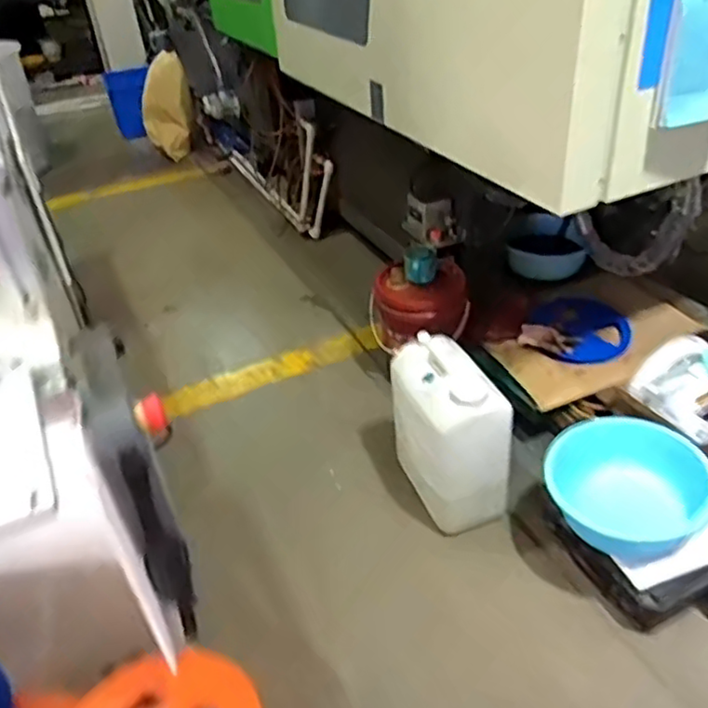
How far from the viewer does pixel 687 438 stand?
4.856 feet

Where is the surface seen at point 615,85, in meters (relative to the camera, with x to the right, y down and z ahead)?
(0.493, -0.507, 1.213)

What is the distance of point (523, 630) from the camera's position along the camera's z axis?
146.1cm

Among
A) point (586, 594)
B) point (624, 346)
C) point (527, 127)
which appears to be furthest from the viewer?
point (624, 346)

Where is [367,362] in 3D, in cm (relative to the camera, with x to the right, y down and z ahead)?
(4.9, 2.7, 223.0)

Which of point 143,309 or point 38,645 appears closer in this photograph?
point 38,645

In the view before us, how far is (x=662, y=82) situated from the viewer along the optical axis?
123.7cm

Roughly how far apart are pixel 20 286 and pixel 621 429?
123.9 centimetres

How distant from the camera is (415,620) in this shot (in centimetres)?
148.1

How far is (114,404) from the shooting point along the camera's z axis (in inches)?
29.55

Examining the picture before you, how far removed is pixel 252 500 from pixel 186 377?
655 millimetres

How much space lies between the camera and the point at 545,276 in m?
2.091

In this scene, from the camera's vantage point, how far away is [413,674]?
138.4cm

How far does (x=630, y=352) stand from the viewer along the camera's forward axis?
1843 mm

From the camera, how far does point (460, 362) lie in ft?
5.147

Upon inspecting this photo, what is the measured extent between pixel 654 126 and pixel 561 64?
0.245 metres

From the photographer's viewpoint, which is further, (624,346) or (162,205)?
(162,205)

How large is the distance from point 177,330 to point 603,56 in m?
1.662

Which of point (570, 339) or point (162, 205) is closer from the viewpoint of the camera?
point (570, 339)

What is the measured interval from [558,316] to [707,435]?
69.1cm

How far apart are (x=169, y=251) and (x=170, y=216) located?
0.462 ft

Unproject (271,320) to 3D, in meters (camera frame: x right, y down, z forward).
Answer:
(-0.330, -0.136, 2.642)

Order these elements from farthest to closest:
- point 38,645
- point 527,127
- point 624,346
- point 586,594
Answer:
1. point 624,346
2. point 586,594
3. point 527,127
4. point 38,645
